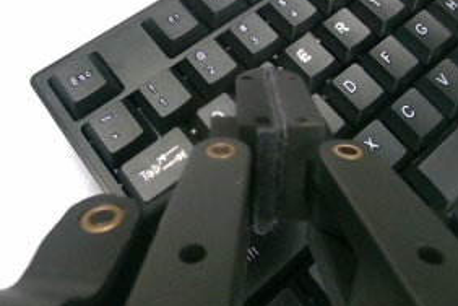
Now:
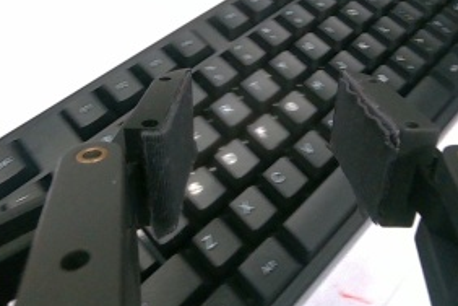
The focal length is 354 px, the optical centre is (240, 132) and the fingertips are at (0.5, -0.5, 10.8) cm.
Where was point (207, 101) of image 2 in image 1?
[317, 17]
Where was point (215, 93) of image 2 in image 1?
[327, 8]
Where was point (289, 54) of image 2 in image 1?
out of view
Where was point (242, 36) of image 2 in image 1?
out of view
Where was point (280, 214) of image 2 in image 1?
[410, 155]
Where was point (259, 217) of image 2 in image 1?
[386, 156]
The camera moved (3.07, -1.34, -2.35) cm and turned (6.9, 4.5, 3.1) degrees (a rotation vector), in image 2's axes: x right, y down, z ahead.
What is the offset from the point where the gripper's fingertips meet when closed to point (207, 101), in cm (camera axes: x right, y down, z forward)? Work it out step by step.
Same point in image 1: (317, 17)
Lens distortion: small
Corrected for the turn = (317, 17) rotated by (-6.9, -4.5, -3.1) degrees = (281, 61)
Shift in x = 281 - 207 = 74 px
Pixels from centre = 281 - 240 = 41 px
Depth = (focal length * move right - pixels from centre * move ahead) / shift = (354 * 3.07 - 41 * (-2.35)) / 74 = (1086.78 - (-96.35)) / 74 = 1183.13 / 74 = 16.0 cm
Right of the camera = (x - centre x) * depth / focal length = (207 - 240) * 16.0 / 354 = -1.5 cm
Down from the camera = (y - centre y) * depth / focal length = (101 - 132) * 16.0 / 354 = -1.4 cm
From the fingertips = (right, down, depth) - fingertips = (-1.5, -1.4, 16.0) - (0.5, -0.5, 10.8) = (-2.0, -0.9, 5.2) cm
Would the fingertips close on that exact spot? no
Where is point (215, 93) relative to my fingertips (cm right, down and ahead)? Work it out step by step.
Same point in image 1: (327, 8)
Lens distortion: small
Corrected for the turn = (327, 8) rotated by (-6.9, -4.5, -3.1) degrees = (290, 52)
Shift in x = 290 - 215 = 75 px
Pixels from centre = 290 - 240 = 50 px
Depth = (focal length * move right - pixels from centre * move ahead) / shift = (354 * 3.07 - 50 * (-2.35)) / 75 = (1086.78 - (-117.5)) / 75 = 1204.28 / 75 = 16.1 cm
Right of the camera = (x - centre x) * depth / focal length = (215 - 240) * 16.1 / 354 = -1.1 cm
Down from the camera = (y - centre y) * depth / focal length = (93 - 132) * 16.1 / 354 = -1.8 cm
From the fingertips = (right, down, depth) - fingertips = (-1.1, -1.8, 16.1) - (0.5, -0.5, 10.8) = (-1.6, -1.3, 5.3) cm
Would the fingertips close on that exact spot? no
